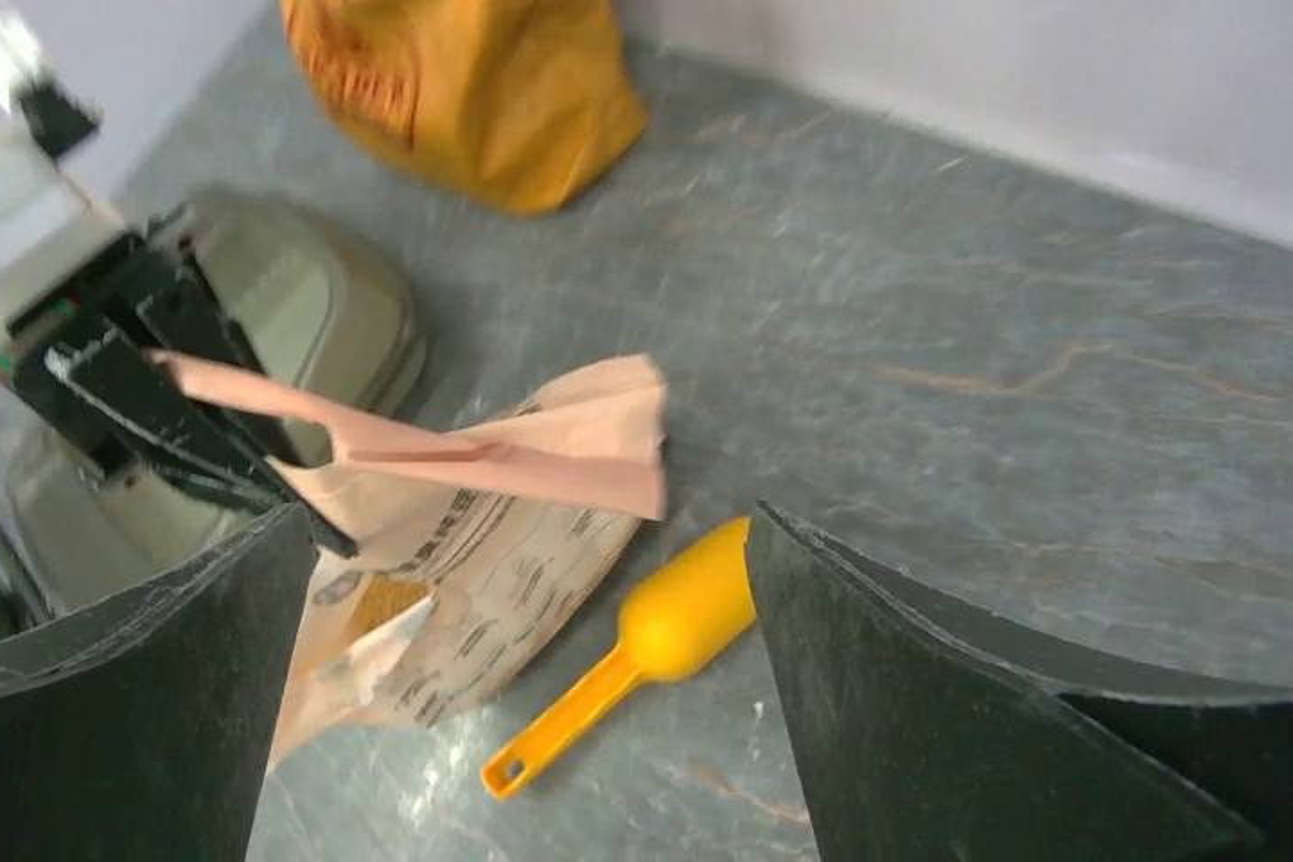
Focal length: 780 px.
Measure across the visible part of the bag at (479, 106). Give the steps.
True size ≈ 25.8 cm
Opposite edges: (324, 106), (643, 106)
Apparent size = 643 - 324 = 319 px
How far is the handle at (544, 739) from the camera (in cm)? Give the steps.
True size ≈ 11.4 cm
Opposite edges: (488, 790), (631, 662)
Apparent size = √((631 - 488)² + (790 - 662)²) = 192 px
Depth = focal length × true size / apparent size = 780 × 11.4 / 192 = 46.3 cm
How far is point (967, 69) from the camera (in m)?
0.476
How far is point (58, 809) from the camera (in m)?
0.071
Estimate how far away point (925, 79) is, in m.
0.504
